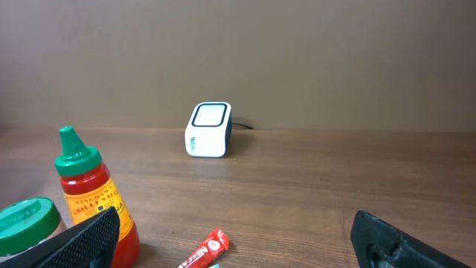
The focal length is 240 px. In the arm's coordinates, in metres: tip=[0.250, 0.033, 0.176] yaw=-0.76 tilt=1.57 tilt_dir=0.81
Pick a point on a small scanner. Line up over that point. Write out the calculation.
Small scanner: pixel (208, 139)
Where the gripper would land: below the picture
Offset right in the picture ≈ -0.068 m
Offset up in the picture ≈ 0.385 m
Picture right, in the arm's axes = (cos(yaw), sin(yaw)) = (cos(-0.76), sin(-0.76)) = (0.725, -0.689)
Picture up, in the arm's axes = (-sin(yaw), cos(yaw)) = (0.689, 0.725)
Move = offset right * picture right + offset up * picture up = -0.068 * (0.725, -0.689) + 0.385 * (0.689, 0.725) = (0.216, 0.326) m
Goal = tip + move = (0.250, 0.033) + (0.216, 0.326) = (0.466, 0.359) m
Distance to move = sqrt(0.216^2 + 0.326^2) = 0.391 m
Already lined up (within 0.02 m)? 0.391 >= 0.02, so no
